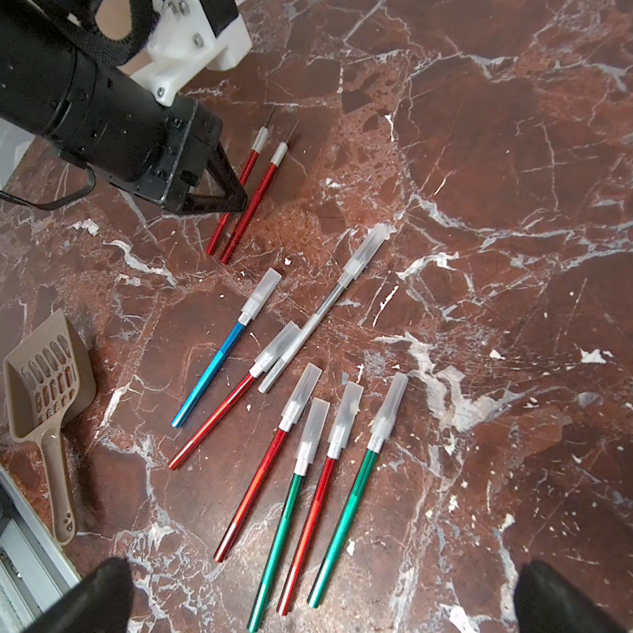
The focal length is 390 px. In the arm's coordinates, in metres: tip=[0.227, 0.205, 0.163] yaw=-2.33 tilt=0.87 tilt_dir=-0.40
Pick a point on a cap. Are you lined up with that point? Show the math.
Cap: pixel (351, 398)
Spot straight below the gripper: (423, 531)
Error right in the picture ≈ -0.040 m
Error up in the picture ≈ 0.075 m
Picture right, in the arm's axes = (cos(yaw), sin(yaw)) = (cos(-2.33), sin(-2.33)) = (-0.688, -0.725)
Picture up, in the arm's axes = (-sin(yaw), cos(yaw)) = (0.725, -0.688)
Move = error right · picture right + error up · picture up = -0.040 · (-0.688, -0.725) + 0.075 · (0.725, -0.688) = (0.082, -0.023) m
Target = tip + move = (0.227, 0.205) + (0.082, -0.023) = (0.309, 0.182) m
Distance to move = √(0.082² + (-0.023)²) = 0.085 m
Lined up (within 0.02 m)? 0.085 ≥ 0.02, so no
